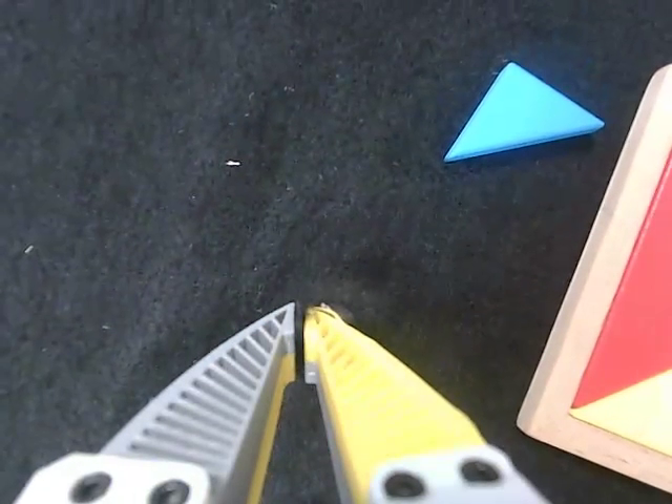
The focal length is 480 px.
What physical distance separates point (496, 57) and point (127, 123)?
11.8 cm

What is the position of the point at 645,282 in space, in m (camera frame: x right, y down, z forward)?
(0.093, 0.011, 0.139)

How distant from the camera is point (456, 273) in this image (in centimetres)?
14.9

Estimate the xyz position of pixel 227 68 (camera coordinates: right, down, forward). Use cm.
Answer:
(-3.1, -5.6, 15.2)

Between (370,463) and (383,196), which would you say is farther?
(383,196)

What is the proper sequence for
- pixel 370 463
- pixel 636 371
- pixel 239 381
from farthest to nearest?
1. pixel 636 371
2. pixel 239 381
3. pixel 370 463

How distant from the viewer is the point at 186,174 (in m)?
0.150

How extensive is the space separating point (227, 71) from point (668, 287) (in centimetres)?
14.8

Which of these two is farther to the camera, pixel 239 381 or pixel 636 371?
pixel 636 371

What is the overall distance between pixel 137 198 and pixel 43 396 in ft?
0.220

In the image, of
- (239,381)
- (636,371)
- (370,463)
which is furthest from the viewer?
(636,371)

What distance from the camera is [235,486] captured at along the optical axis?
78 millimetres

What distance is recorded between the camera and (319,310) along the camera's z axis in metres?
0.140

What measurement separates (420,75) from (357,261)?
0.063 meters

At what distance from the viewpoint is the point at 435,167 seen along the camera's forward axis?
0.493 feet

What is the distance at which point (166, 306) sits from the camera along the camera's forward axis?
14.8cm

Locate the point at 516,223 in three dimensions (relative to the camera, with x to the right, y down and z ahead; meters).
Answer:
(0.060, -0.007, 0.149)

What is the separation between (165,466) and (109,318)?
3.46 inches

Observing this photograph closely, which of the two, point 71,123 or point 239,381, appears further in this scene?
point 71,123

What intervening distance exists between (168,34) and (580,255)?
147mm

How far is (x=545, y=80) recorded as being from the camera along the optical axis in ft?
0.494

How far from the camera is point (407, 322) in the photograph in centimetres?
14.8

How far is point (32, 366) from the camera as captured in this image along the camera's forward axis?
0.485 feet
